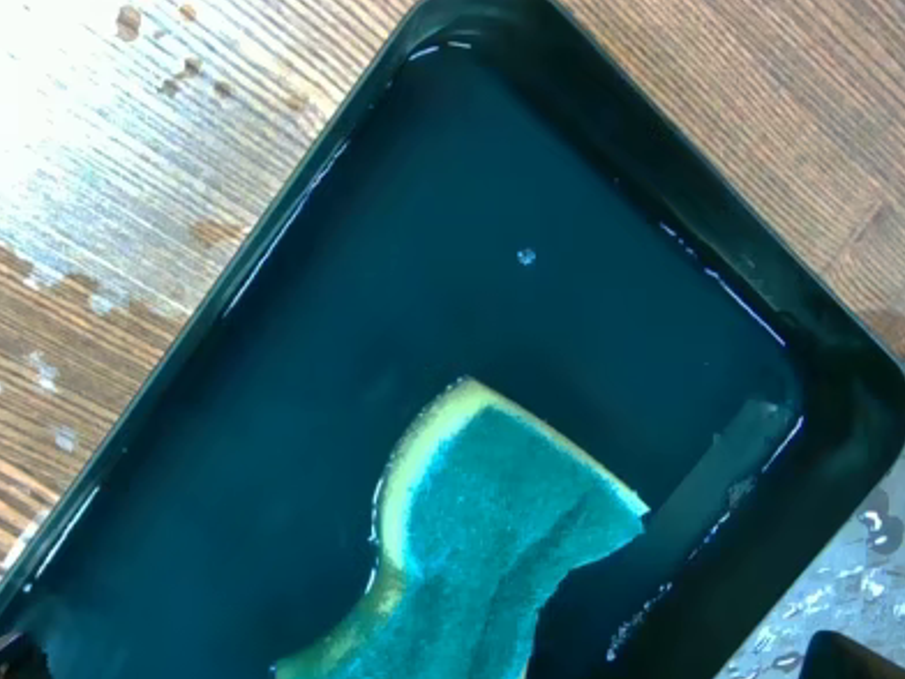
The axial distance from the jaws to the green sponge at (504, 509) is 10.3 centimeters.
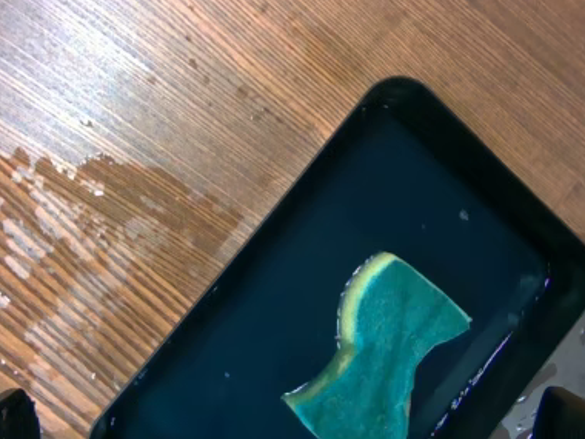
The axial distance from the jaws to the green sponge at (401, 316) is 16.6 centimeters.
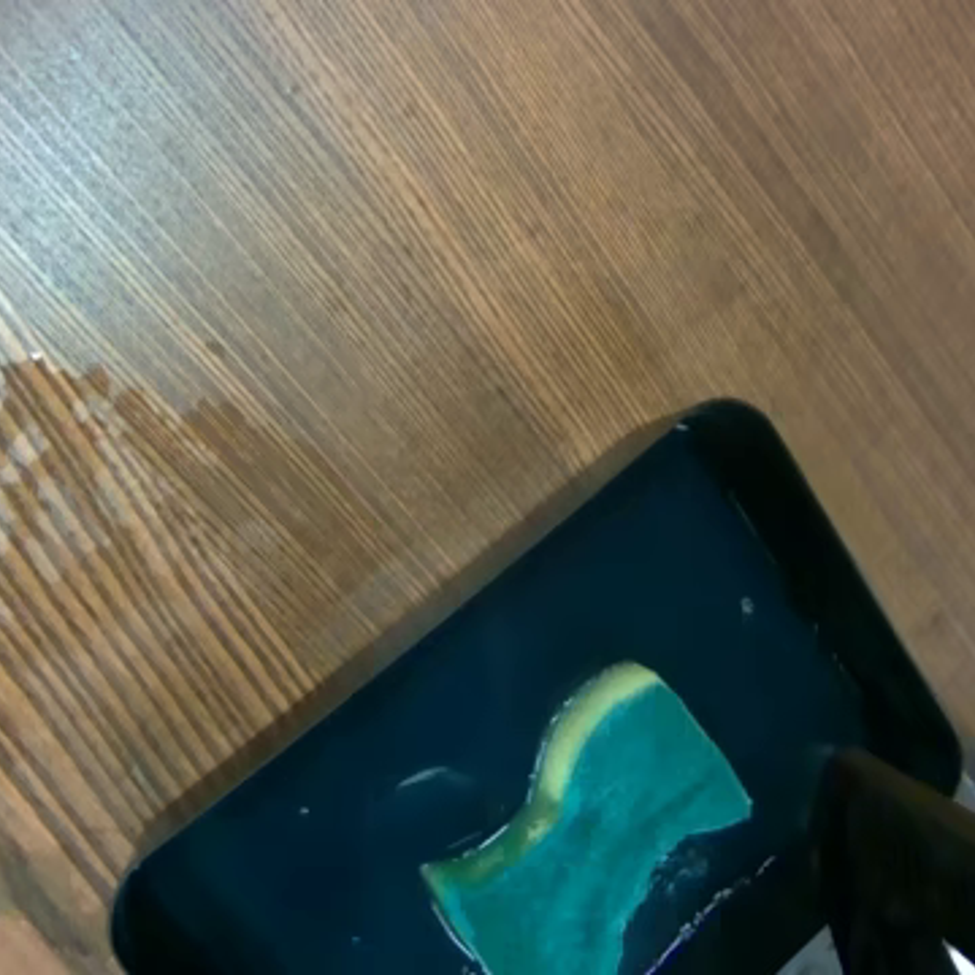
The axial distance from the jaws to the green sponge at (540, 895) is 13.4 centimeters.
